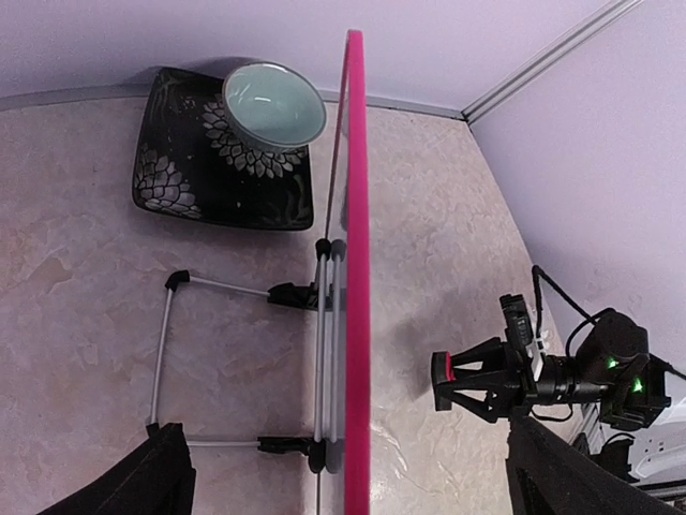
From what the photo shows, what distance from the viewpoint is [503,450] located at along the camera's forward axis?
1.578 ft

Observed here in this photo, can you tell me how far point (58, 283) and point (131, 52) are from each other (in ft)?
0.845

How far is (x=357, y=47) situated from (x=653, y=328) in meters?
0.796

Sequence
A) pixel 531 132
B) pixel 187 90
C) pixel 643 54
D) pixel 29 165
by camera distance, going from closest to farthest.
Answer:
1. pixel 29 165
2. pixel 187 90
3. pixel 643 54
4. pixel 531 132

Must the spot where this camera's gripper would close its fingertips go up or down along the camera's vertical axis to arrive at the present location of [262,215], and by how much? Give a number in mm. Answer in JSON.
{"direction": "up", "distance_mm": 95}

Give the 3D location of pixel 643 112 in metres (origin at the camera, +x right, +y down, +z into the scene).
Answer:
(0.572, -0.279, 0.526)

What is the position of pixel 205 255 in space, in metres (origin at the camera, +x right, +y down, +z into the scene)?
(-0.134, -0.002, 0.351)

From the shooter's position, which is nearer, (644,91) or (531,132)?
(644,91)

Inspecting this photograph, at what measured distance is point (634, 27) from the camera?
0.486m

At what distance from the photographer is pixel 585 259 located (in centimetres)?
68.7

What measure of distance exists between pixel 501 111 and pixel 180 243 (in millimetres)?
744

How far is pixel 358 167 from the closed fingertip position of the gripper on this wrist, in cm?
8.2

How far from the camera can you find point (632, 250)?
0.602 metres

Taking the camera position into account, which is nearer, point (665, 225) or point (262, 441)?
point (262, 441)

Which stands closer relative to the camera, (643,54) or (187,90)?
(187,90)

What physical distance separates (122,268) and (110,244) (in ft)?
0.087

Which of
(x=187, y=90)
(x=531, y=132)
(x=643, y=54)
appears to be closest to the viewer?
(x=187, y=90)

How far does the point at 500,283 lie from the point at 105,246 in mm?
583

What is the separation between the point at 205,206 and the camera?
35.5 centimetres

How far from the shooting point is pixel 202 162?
1.224ft

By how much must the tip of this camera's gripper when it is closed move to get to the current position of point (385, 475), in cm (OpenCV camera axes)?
(4.4, 18.7, 27.3)

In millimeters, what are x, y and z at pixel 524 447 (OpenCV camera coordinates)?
(48, 50, 84)

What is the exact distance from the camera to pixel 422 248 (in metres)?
0.531

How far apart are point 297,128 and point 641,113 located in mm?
646

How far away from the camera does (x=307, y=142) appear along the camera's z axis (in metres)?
0.383

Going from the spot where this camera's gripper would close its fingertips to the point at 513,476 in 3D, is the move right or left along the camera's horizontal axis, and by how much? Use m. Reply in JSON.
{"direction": "right", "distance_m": 0.046}

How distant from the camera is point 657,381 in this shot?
0.304 meters
